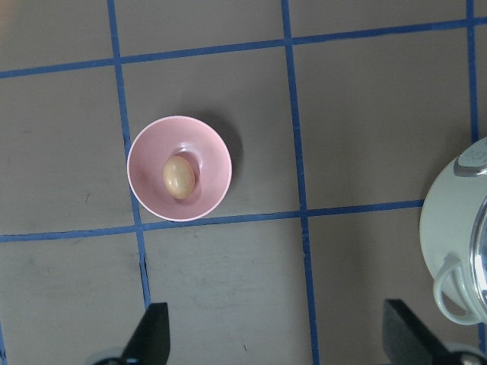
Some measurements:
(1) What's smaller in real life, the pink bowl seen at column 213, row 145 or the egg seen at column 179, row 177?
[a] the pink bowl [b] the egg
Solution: b
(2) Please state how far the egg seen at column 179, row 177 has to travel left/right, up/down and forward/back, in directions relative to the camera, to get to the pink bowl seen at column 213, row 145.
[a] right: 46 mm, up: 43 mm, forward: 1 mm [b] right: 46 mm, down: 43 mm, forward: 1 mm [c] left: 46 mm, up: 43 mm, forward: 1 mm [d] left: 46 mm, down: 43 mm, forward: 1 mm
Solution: a
